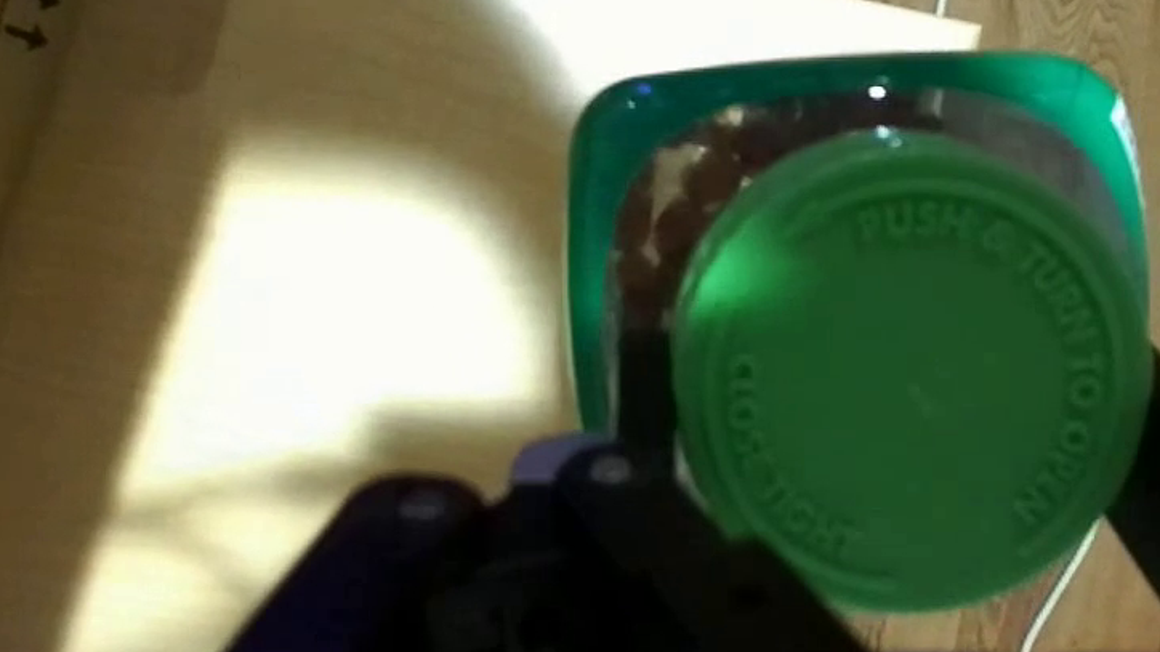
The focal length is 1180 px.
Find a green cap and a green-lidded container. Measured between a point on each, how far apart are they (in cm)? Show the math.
Green cap: at (910, 332), depth ≈ 13.9 cm
Green-lidded container: at (861, 217), depth ≈ 13.7 cm
Offset in the image plane ≈ 1.5 cm
Depth offset = 13.9 − 13.7 = 0.2 cm
Straight-line distance = √(offset in the image plane² + depth offset²) = √(1.5² + 0.2²) = 1.5 cm
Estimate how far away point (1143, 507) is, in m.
0.144
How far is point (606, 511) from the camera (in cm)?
11.5
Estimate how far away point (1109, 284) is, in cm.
13.9
